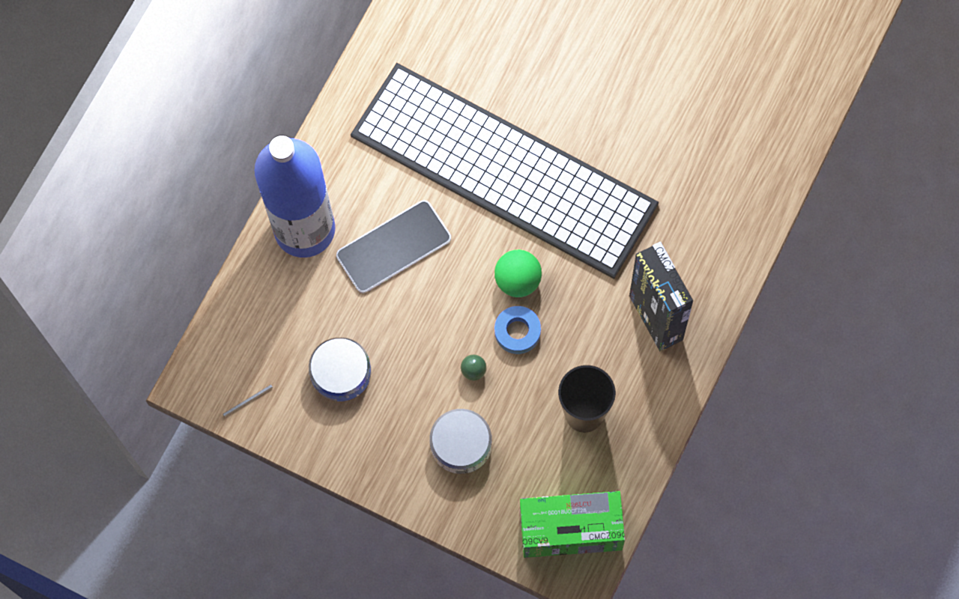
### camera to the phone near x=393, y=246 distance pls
About 3.02 metres.

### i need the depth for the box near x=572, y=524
About 2.83 metres.

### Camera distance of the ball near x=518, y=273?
About 2.95 metres.

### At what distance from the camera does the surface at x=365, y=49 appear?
About 3.12 metres.

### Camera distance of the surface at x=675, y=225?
About 3.03 metres.

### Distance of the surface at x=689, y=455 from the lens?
About 3.63 metres.

